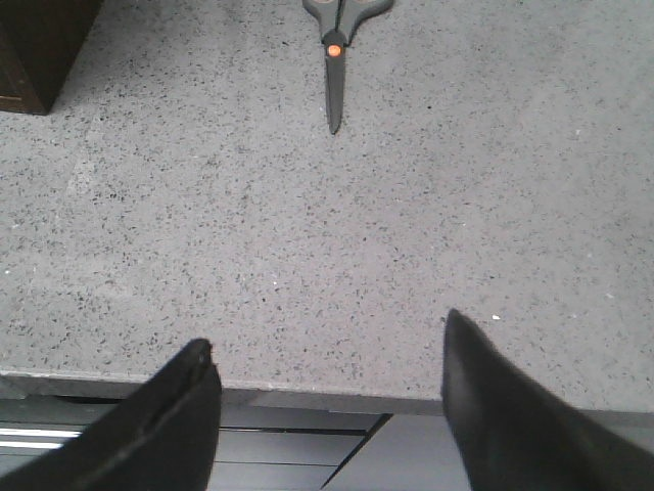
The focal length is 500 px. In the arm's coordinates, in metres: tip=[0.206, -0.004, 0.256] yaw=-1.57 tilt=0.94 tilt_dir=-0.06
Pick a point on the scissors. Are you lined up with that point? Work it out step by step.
Scissors: pixel (339, 17)
Going straight down, the gripper lands at: (312, 474)
Error right in the image ≈ 0.020 m
Error up in the image ≈ 0.341 m
Image right, in the arm's axes = (cos(yaw), sin(yaw)) = (cos(-1.57), sin(-1.57)) = (0.001, -1.000)
Image up, in the arm's axes = (-sin(yaw), cos(yaw)) = (1.000, 0.001)
Move = error right × image right + error up × image up = 0.020 × (0.001, -1.000) + 0.341 × (1.000, 0.001) = (0.341, -0.020) m
Target = tip + move = (0.206, -0.004) + (0.341, -0.020) = (0.547, -0.024) m
Distance to move = √(0.341² + (-0.020)²) = 0.342 m
Lined up (within 0.02 m)? 0.342 ≥ 0.02, so no
